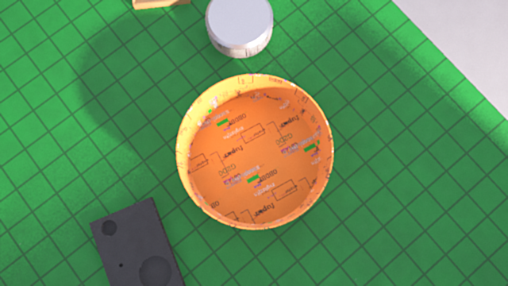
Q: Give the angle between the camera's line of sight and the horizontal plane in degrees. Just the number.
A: 80
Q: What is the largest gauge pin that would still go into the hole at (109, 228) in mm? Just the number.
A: 19
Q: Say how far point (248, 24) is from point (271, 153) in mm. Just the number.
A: 162
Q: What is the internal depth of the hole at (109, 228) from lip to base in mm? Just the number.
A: 7
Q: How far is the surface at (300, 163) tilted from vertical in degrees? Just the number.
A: 90
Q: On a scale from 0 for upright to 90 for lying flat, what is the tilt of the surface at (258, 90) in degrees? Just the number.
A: 0
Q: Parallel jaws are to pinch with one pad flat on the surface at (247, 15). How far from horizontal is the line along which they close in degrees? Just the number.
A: 90
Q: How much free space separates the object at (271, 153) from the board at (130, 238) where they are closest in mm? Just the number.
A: 53
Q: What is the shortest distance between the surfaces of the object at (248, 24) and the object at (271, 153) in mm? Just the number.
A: 51
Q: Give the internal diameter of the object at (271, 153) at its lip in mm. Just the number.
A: 160
